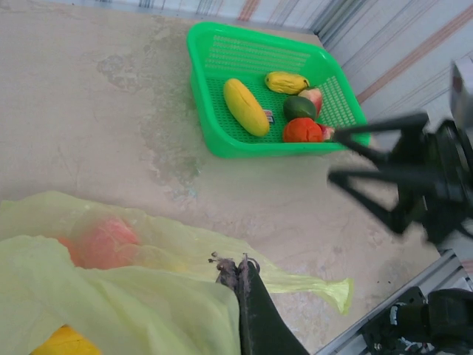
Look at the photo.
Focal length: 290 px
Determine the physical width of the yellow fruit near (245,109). 0.049 m
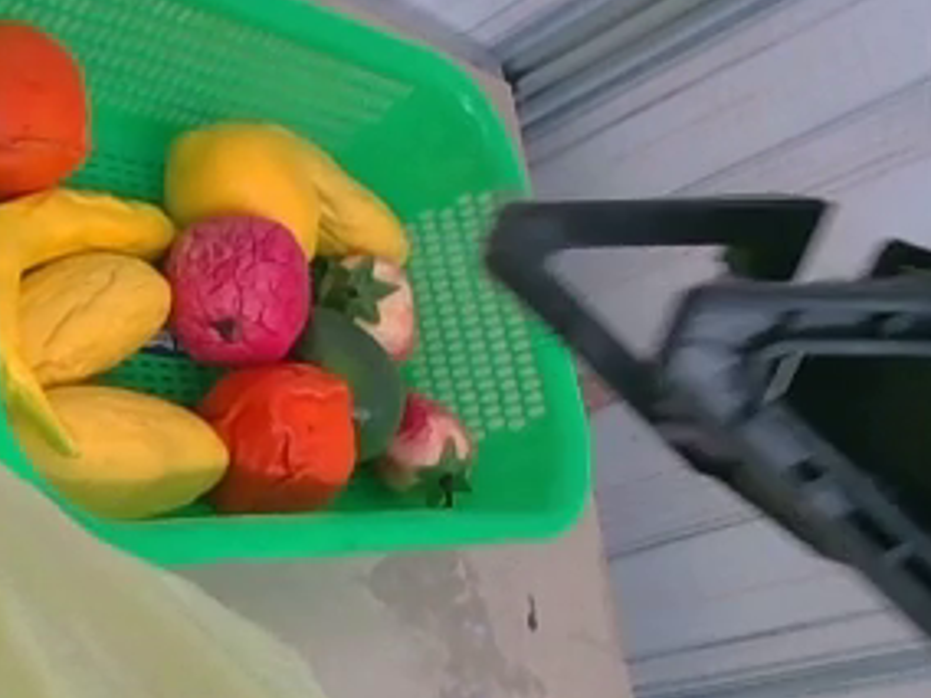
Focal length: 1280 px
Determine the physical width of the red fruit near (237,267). 0.063 m
